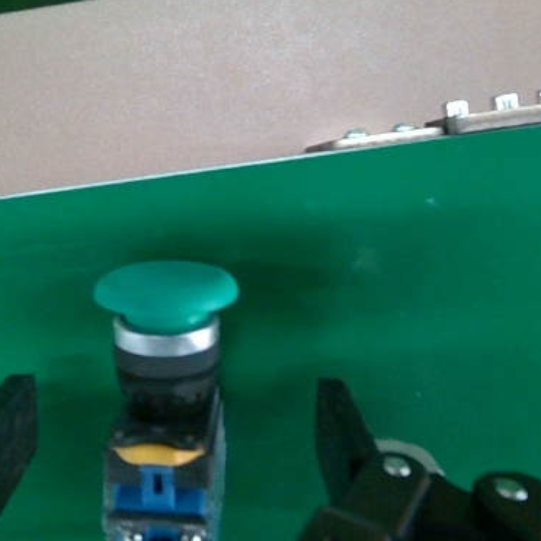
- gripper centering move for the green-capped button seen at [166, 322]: Left: 0.002 m / up: 0.032 m
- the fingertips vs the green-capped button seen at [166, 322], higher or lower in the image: Lower
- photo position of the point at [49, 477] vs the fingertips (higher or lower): Lower
